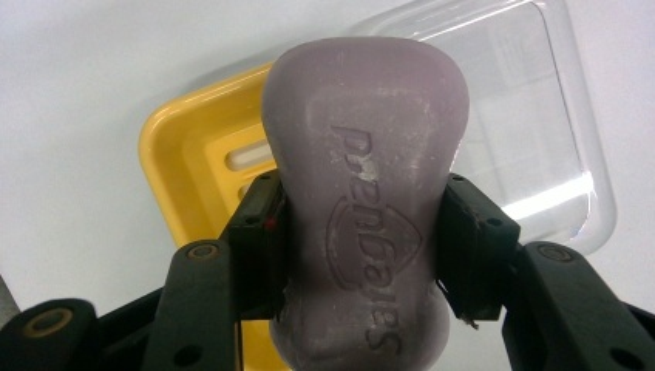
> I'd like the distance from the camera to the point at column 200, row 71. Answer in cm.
16.2 cm
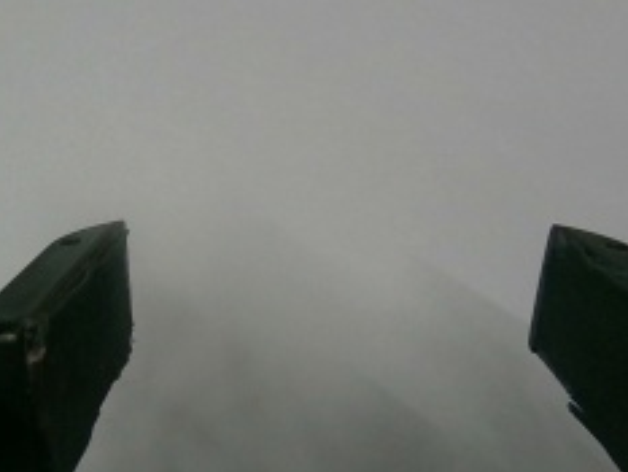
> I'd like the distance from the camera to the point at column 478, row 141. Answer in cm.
19.9 cm
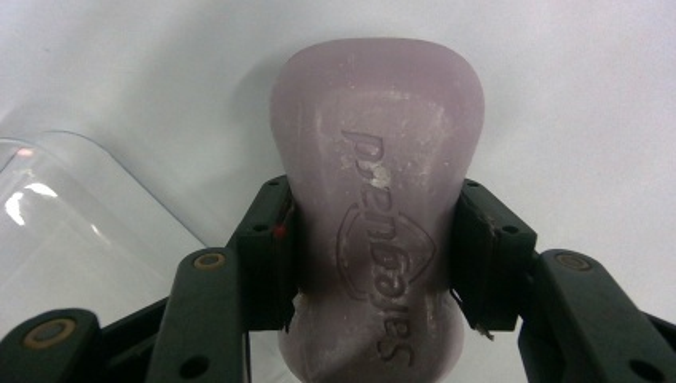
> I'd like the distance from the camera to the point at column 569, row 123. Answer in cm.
11.4 cm
